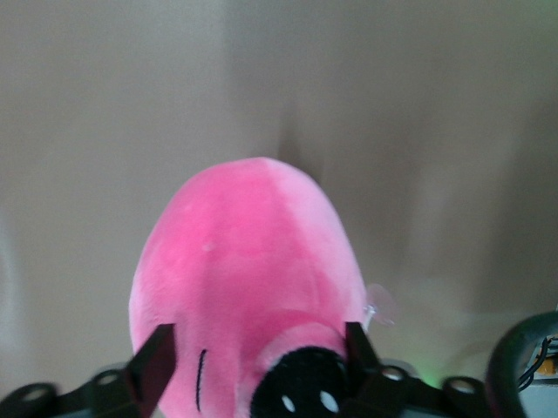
Operator: Does the direction the gripper faces take it within 20mm of the toy @ (245, 252)?
Robot: No.
Operator: how much further does the gripper need to advance to be level with the toy @ (245, 252)
(in millimeters) A rough figure will do.
Robot: About 5mm along the axis.
